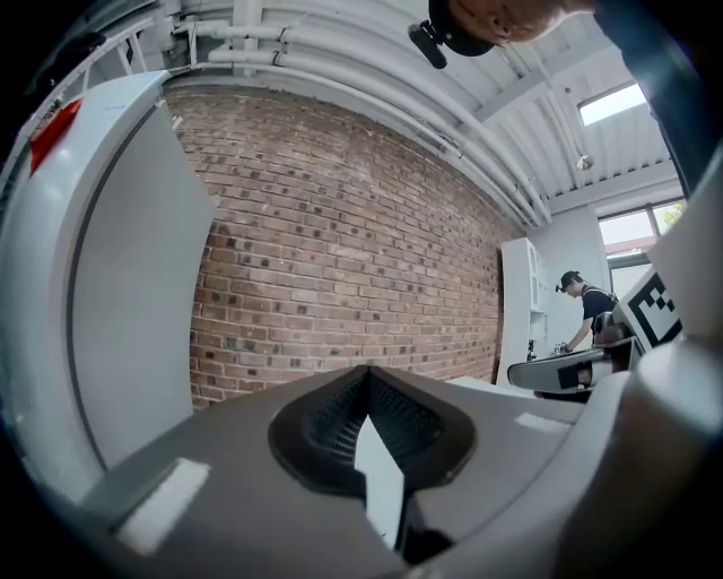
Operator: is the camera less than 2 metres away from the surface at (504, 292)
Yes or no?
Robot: yes
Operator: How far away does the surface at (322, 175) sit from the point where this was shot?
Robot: 74.6 centimetres
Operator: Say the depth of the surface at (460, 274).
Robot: 109.4 centimetres
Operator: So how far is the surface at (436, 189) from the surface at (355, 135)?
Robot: 66.6 centimetres
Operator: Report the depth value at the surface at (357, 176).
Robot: 82.4 centimetres
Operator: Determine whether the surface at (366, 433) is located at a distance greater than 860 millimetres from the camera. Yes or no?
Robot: no
